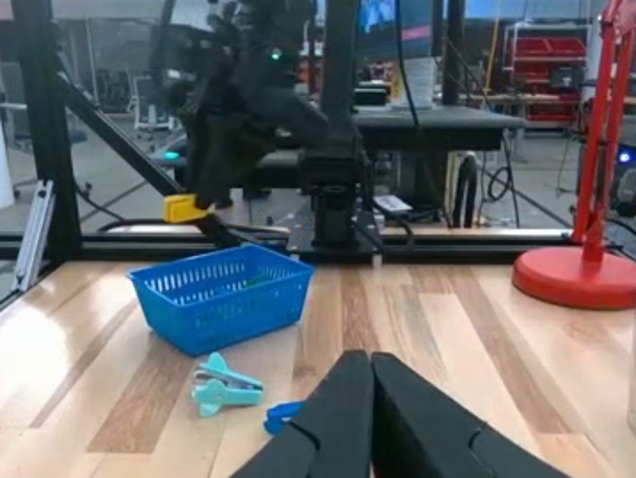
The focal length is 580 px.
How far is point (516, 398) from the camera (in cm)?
45.1
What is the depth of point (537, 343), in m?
0.540
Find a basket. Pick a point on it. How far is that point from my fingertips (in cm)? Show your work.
Where the fingertips would meet: at (375, 377), depth ≈ 10.9 cm
Basket: at (221, 297), depth ≈ 49.9 cm
Ahead = object depth - fingertip depth = 49.9 - 10.9 = 39.0 cm
Right of the fingertips ≈ -9.5 cm
Down from the fingertips ≈ -0.2 cm
Total distance = √(ahead² + right² + down²) = √(39.0² + (-9.5)² + (-0.2)²) = 40.1 cm
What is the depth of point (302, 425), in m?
0.074
